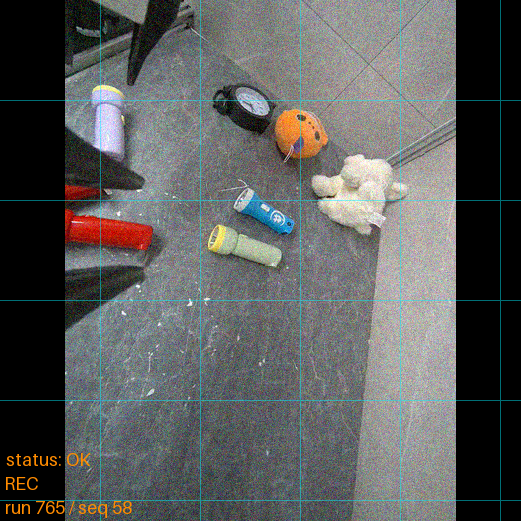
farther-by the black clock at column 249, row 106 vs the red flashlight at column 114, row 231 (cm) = 17.7
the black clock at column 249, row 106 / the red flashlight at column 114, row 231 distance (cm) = 39.9
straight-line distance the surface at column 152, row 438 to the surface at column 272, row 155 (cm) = 52.6
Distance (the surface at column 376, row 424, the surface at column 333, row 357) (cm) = 11.7
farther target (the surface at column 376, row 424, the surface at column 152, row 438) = surface at column 376, row 424
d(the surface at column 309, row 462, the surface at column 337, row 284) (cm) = 28.2
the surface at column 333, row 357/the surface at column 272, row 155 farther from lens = surface at column 272, row 155
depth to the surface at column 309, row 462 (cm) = 36.5
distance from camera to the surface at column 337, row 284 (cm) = 48.3
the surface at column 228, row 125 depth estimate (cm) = 46.0
